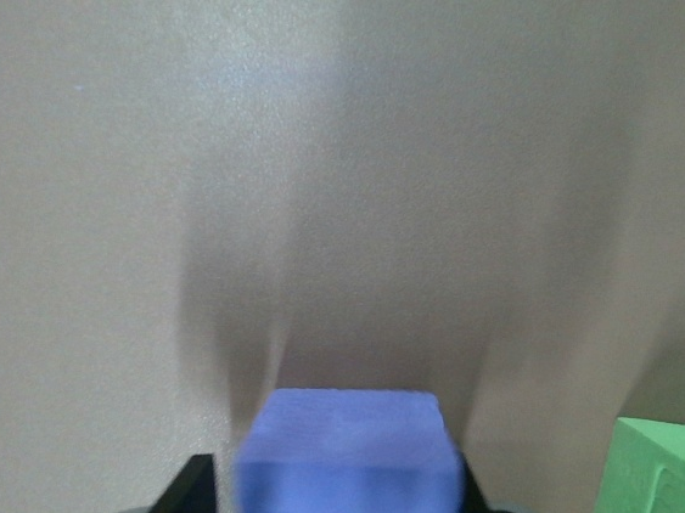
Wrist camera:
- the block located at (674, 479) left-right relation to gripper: right
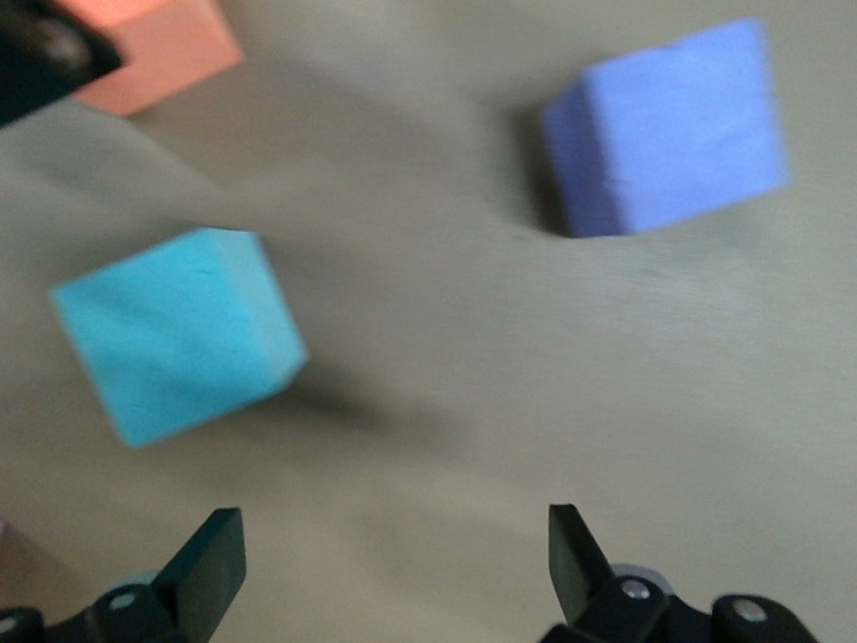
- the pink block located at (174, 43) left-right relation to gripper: left
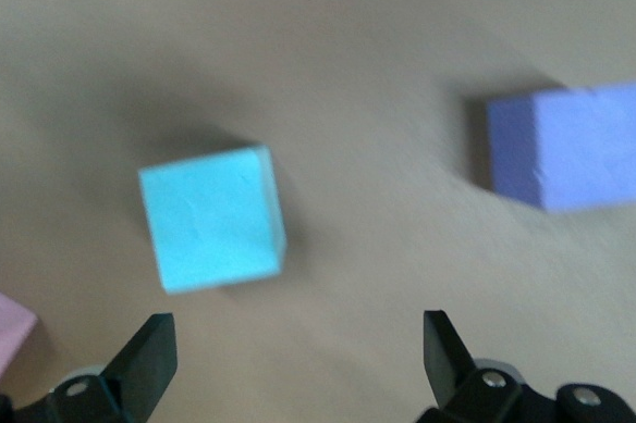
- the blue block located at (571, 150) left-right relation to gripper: right
